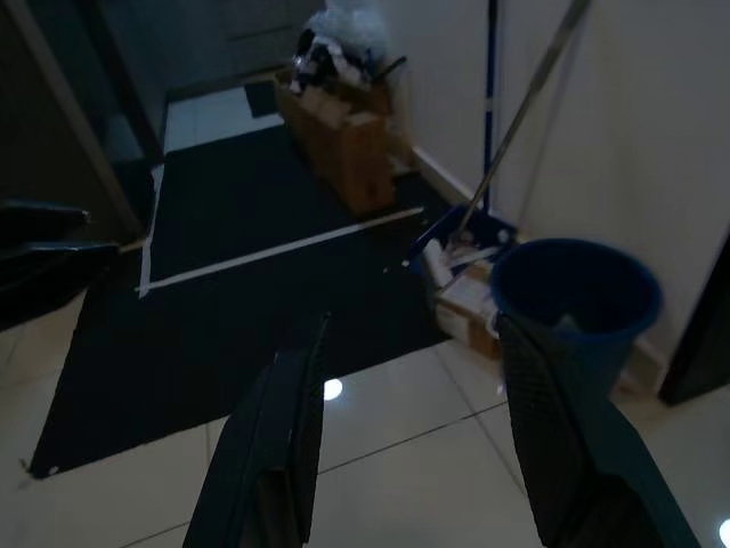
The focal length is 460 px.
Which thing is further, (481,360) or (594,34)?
(481,360)

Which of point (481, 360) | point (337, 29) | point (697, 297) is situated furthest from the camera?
point (337, 29)

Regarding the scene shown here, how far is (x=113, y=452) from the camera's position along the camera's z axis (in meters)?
1.04

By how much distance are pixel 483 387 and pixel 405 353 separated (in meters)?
0.20

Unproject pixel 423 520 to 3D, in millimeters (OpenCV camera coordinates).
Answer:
(109, 455, 842)

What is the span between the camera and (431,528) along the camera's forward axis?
0.83 m

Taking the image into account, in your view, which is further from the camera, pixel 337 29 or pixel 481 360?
pixel 337 29

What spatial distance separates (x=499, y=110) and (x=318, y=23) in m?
0.98

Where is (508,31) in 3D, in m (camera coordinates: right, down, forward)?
(0.330, -0.545, 1.054)

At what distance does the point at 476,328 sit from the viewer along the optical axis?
1067 millimetres

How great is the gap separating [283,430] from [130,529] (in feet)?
3.45

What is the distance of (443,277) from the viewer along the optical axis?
1.23 metres

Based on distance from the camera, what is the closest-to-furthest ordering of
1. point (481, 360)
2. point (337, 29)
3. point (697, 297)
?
1. point (697, 297)
2. point (481, 360)
3. point (337, 29)

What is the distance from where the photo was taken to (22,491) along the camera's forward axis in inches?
39.13

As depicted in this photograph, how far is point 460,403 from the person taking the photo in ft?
3.33

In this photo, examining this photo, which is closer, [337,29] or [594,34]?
[594,34]

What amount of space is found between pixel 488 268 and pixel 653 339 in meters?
0.38

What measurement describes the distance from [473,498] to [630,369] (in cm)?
44.8

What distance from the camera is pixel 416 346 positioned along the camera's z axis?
115.7 centimetres

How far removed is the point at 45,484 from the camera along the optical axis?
1.00 metres

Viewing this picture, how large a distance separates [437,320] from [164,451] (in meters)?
0.70

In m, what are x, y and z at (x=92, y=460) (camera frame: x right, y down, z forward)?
(-0.602, 0.424, 1.028)

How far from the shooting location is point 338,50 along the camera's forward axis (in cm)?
175.2
